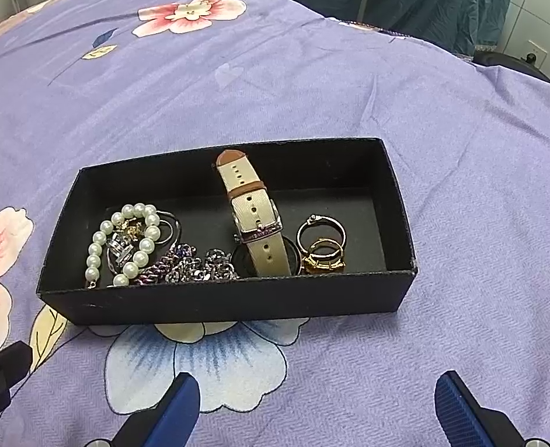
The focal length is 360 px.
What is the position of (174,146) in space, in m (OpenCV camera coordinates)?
(-0.081, -0.063, 0.277)

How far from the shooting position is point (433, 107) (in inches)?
11.35

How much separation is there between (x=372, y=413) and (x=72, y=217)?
0.677 feet

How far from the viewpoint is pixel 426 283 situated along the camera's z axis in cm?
18.6

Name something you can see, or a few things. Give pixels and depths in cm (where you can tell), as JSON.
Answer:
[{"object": "shallow black rectangular cardboard tray", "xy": [223, 304], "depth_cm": 16.9}, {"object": "white pearl bracelet", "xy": [124, 246]}, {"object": "silver chain-link bracelet", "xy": [194, 269]}]

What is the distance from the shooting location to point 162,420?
0.080 metres

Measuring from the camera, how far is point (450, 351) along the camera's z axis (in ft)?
0.521

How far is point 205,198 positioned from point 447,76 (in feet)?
0.910

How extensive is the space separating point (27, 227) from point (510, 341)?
338 millimetres

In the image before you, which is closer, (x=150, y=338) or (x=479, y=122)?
(x=150, y=338)

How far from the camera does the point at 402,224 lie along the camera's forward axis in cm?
17.0

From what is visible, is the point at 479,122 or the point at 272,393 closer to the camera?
the point at 272,393

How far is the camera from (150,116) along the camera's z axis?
0.304 metres

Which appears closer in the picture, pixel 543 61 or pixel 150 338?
pixel 150 338

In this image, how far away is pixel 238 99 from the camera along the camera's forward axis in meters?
0.309

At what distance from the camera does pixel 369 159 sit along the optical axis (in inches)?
8.39

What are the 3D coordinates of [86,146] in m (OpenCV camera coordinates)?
(-0.169, -0.074, 0.287)

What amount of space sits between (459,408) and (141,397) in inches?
5.96
